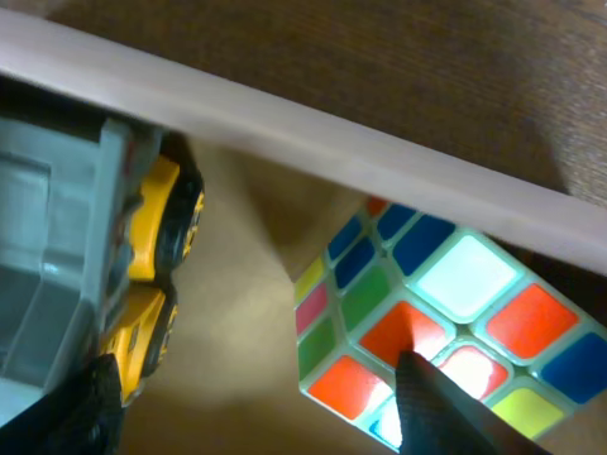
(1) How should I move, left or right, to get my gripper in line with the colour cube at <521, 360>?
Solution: Right
